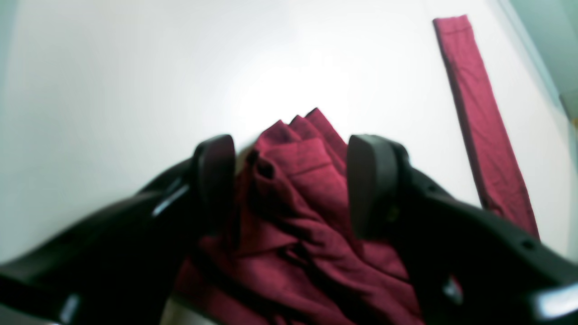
<question>How far does the camera sit from the point at (x=34, y=44)? I need it in inches.</question>
<answer>roughly 5.2in</answer>
<question>I'm trying to tell which is farther from the camera, the point at (x=90, y=153) or the point at (x=171, y=15).</question>
<answer>the point at (x=171, y=15)</answer>
<question>Is the point at (x=393, y=267) or is the point at (x=173, y=177) the farther one from the camera?</question>
<answer>the point at (x=393, y=267)</answer>
<question>depth from camera for the point at (x=229, y=66)
I need it in inches.</question>
<answer>roughly 7.3in</answer>
<question>Range to the point at (x=523, y=104)? I need it in inches.</question>
<answer>roughly 17.6in</answer>
<question>dist the point at (x=173, y=177) to the point at (x=393, y=267)? I need it in inches.</question>
<answer>roughly 8.0in</answer>
